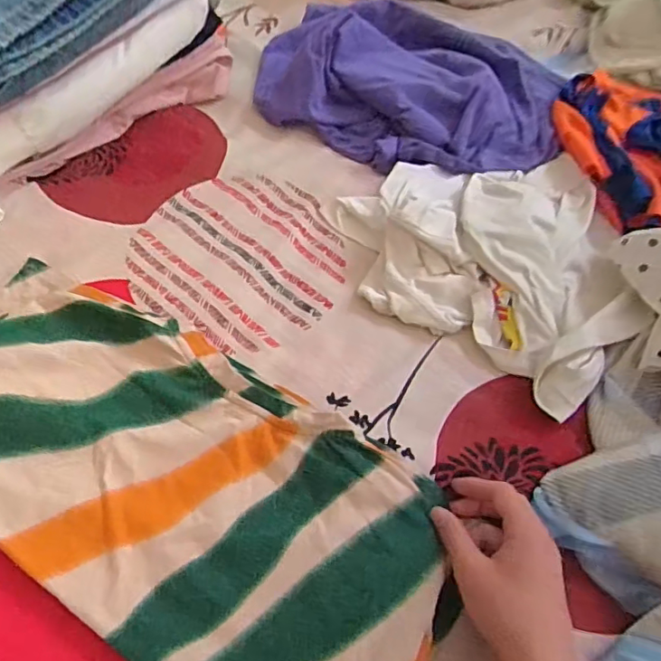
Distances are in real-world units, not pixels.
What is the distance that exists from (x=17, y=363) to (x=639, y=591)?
0.521m

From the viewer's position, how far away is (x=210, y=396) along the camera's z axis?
46.4cm

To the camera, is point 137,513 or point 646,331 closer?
point 137,513

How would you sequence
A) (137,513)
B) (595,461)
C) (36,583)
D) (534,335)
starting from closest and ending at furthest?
(36,583) → (137,513) → (595,461) → (534,335)

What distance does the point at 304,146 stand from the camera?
0.699 metres

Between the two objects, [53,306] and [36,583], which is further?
[53,306]

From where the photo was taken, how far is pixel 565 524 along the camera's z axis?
1.433 ft

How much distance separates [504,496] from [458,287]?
0.218 meters

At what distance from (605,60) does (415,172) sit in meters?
0.348

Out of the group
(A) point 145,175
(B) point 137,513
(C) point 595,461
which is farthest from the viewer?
(A) point 145,175

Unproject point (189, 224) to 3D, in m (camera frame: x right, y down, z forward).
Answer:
(-0.155, -0.110, 0.591)

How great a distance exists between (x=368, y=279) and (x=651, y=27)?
1.767 ft

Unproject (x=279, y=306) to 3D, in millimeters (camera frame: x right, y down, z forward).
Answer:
(-53, -21, 546)

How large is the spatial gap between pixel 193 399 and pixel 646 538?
370mm

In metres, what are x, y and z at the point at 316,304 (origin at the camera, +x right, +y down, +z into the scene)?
(-0.017, -0.022, 0.552)

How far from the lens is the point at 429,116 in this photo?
26.76 inches

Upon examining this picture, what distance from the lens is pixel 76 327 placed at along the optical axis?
47.2 centimetres

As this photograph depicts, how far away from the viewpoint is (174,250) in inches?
22.35

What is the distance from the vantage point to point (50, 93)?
55.2 centimetres

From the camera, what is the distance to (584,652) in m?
0.375

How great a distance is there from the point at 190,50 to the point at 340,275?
33.7 centimetres

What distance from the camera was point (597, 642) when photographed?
382 mm
